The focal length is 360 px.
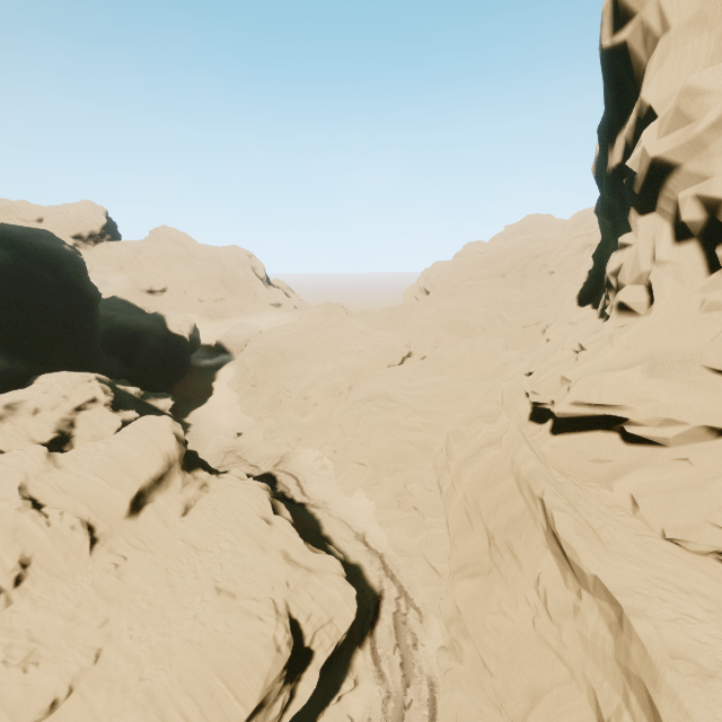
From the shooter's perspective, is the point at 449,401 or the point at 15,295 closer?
the point at 449,401

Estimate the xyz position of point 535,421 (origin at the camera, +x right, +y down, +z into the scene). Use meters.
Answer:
(6.88, 2.38, 14.26)

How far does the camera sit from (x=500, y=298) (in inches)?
1731

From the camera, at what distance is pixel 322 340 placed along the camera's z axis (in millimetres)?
51938

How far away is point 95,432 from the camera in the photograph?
36531 millimetres

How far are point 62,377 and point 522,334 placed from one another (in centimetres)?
5058

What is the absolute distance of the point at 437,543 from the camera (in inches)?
1007

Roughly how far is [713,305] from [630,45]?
23.9ft

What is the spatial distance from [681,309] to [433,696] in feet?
76.1

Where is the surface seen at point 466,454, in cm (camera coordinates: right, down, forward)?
(429, 379, 1470)

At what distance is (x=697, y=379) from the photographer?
31.7 feet

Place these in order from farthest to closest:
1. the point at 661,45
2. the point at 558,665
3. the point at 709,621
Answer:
the point at 558,665 > the point at 661,45 > the point at 709,621

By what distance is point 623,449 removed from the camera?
1120 cm

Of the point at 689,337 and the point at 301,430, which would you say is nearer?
the point at 689,337

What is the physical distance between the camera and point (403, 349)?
43750mm

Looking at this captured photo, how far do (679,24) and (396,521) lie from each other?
3137 cm

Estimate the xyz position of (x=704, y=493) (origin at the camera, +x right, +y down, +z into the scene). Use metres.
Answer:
(8.93, 3.45, 9.38)

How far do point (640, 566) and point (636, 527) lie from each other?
6.46 feet

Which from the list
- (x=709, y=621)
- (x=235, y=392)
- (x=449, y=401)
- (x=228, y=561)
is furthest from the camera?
(x=235, y=392)

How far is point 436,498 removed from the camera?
28.9 meters

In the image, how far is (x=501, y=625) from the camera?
11.4 meters

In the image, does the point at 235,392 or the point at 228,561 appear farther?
the point at 235,392

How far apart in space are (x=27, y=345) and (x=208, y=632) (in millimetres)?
46485
